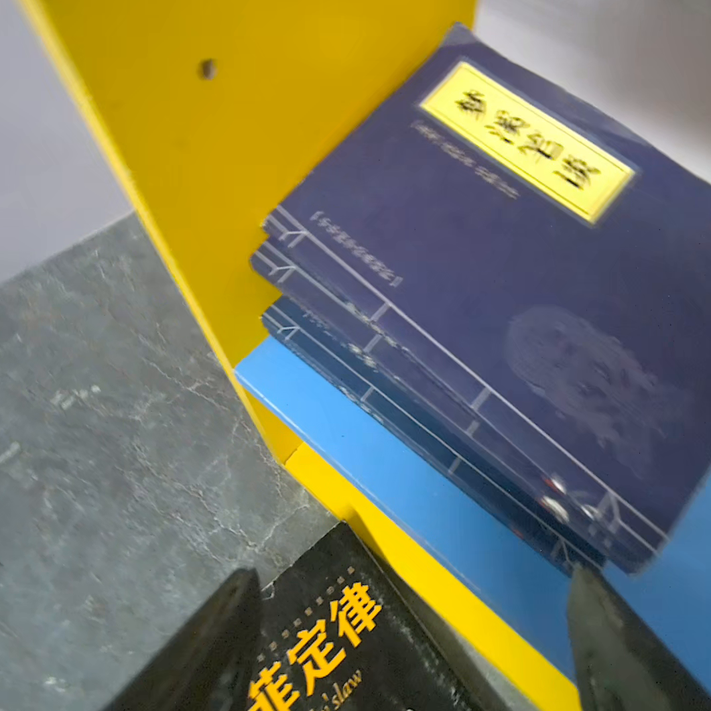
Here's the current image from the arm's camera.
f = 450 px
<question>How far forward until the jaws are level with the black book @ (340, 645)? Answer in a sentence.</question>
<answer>The remaining forward travel before the fingers are even with the black book @ (340, 645) is 10.3 centimetres.</answer>
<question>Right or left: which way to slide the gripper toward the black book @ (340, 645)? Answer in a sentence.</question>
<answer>Measured against the claw, the black book @ (340, 645) lies left.</answer>
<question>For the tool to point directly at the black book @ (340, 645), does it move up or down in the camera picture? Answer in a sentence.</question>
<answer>To line up on the black book @ (340, 645), the camera view shows the gripper should go down.</answer>
